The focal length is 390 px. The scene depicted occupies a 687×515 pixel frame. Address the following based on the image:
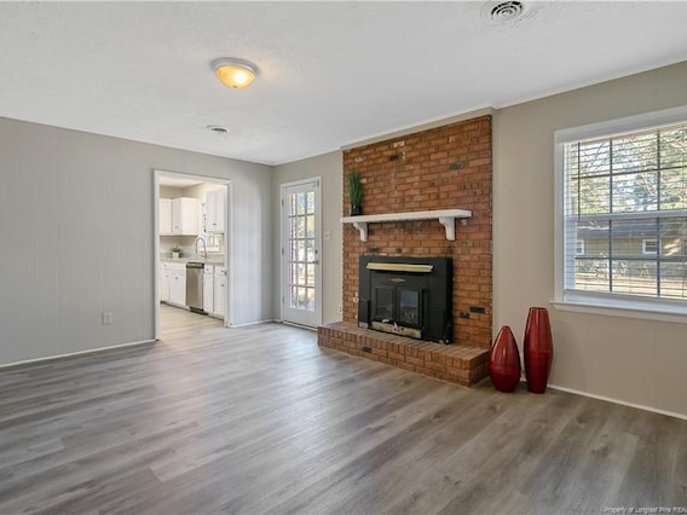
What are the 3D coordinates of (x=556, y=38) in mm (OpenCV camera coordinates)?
(1324, -1361, 2422)

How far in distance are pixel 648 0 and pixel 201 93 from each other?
120 inches

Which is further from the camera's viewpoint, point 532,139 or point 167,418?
point 532,139

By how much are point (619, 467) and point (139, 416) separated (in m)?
2.98

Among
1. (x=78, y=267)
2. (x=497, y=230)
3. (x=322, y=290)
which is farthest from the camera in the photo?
(x=322, y=290)

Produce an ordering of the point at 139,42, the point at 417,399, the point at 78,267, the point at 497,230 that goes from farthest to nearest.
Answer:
1. the point at 78,267
2. the point at 497,230
3. the point at 417,399
4. the point at 139,42

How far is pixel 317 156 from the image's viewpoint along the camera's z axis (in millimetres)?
5480

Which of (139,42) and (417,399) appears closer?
(139,42)

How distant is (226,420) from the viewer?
8.80 feet

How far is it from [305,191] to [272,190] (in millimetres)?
786

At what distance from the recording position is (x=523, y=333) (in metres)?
3.46

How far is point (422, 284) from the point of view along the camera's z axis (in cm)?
405

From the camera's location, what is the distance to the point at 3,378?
11.6 ft

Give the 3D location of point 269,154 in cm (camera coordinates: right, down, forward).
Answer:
(-103, -143, 546)

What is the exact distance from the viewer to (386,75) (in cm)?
295

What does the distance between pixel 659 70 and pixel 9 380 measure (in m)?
5.78

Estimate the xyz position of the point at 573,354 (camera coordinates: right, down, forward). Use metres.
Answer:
(1.87, 0.79, 3.17)

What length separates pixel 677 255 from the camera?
273 cm

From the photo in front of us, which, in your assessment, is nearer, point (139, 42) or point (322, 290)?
point (139, 42)

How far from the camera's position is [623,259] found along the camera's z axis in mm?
2973

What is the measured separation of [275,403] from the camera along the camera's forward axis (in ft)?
9.76

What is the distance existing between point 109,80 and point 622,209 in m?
4.02

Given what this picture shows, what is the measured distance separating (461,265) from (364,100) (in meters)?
1.79
